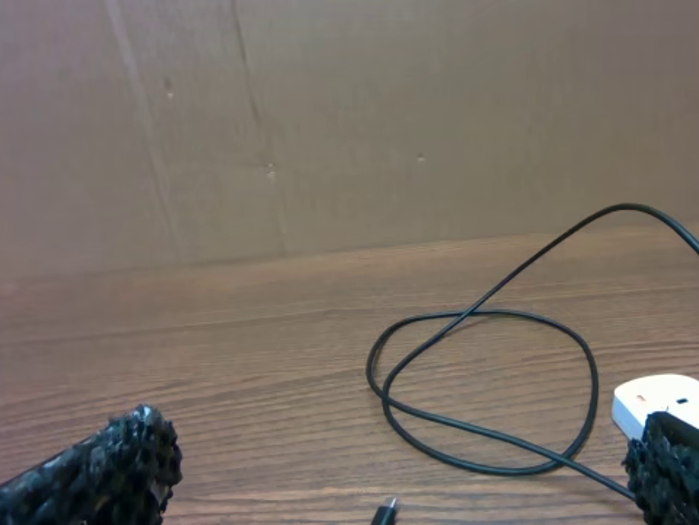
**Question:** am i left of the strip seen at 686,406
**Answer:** Yes.

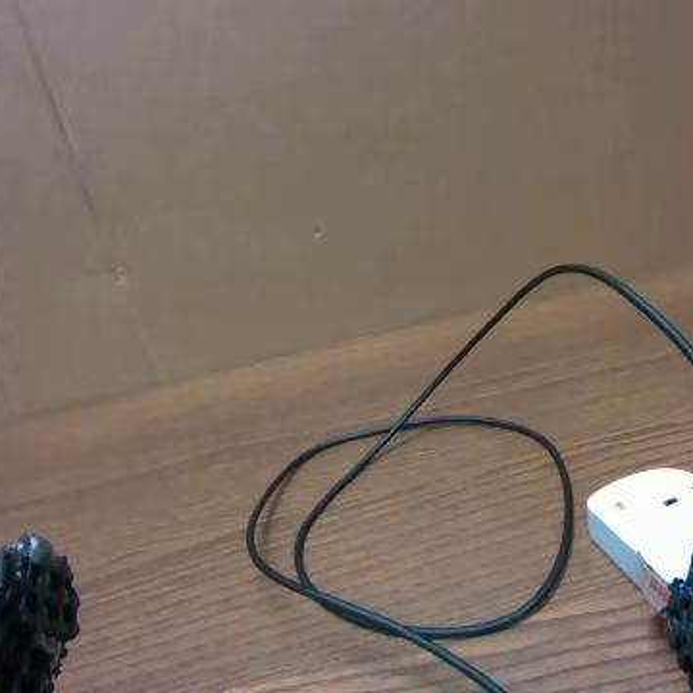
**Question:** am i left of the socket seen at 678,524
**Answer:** Yes.

